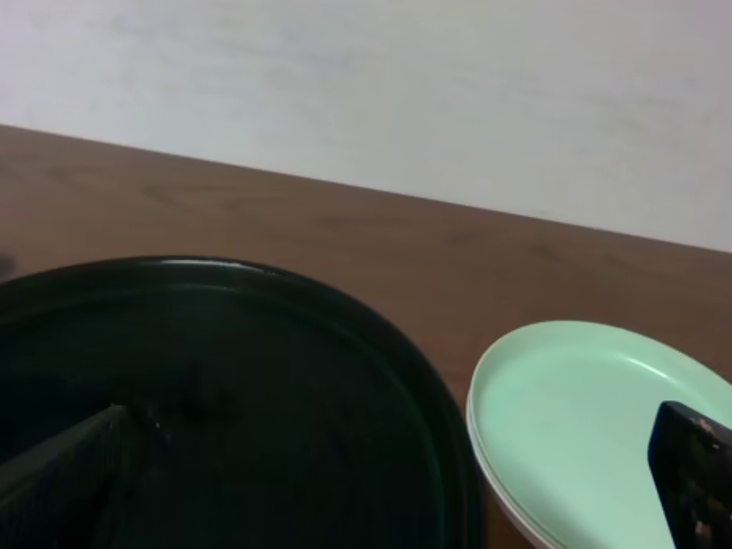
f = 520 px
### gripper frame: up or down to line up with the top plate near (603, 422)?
down

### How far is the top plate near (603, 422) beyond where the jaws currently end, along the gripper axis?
approximately 17.9cm

